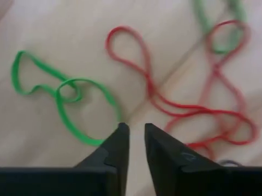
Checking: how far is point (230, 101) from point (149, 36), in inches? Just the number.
3.3

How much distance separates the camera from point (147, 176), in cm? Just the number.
16.0

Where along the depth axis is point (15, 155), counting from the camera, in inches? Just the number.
6.6

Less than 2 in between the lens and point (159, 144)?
No

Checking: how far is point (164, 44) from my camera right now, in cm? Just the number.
14.1

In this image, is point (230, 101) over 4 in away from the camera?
Yes

